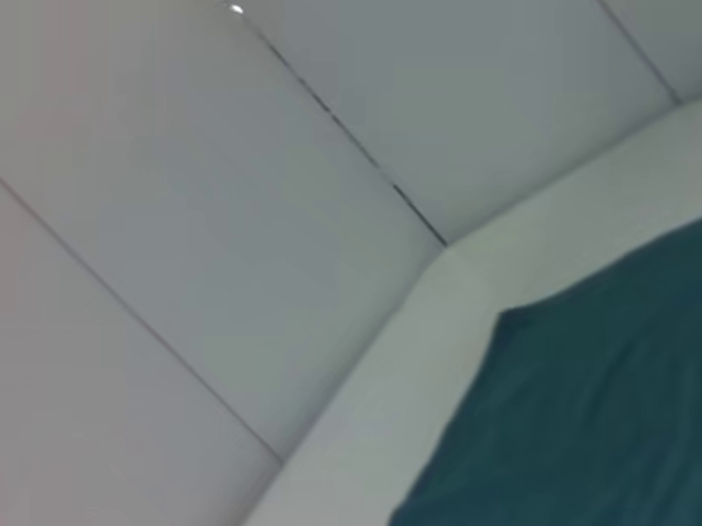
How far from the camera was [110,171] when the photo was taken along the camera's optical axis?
3.640 ft

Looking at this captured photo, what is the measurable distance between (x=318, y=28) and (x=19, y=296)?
45.3cm

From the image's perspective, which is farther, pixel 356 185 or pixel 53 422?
pixel 356 185

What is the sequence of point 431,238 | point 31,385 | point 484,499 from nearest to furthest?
1. point 484,499
2. point 31,385
3. point 431,238

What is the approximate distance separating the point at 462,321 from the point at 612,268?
0.747ft

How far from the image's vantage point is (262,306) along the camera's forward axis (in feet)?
3.845

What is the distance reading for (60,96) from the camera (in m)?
1.096

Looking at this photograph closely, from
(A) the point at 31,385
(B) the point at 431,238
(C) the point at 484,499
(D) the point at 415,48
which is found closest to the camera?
(C) the point at 484,499

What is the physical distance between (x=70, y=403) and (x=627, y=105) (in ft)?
2.078

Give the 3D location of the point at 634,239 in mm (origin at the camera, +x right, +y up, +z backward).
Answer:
(235, 19, -846)

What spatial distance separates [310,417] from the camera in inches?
45.96

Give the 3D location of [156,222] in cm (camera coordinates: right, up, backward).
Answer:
(-20.8, 4.3, -112.7)

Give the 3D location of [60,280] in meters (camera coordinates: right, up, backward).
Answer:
(-0.287, -0.018, -1.052)

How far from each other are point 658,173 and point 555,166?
0.760ft

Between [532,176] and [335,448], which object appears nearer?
[335,448]

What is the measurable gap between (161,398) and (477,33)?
0.506m

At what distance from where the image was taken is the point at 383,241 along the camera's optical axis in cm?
128.8

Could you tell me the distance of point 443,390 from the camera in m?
0.911

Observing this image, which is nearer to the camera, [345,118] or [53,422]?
[53,422]

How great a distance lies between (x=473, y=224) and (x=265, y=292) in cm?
28.2

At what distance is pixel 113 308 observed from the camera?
3.531 feet

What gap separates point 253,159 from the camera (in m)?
1.215

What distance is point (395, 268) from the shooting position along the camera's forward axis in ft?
4.220
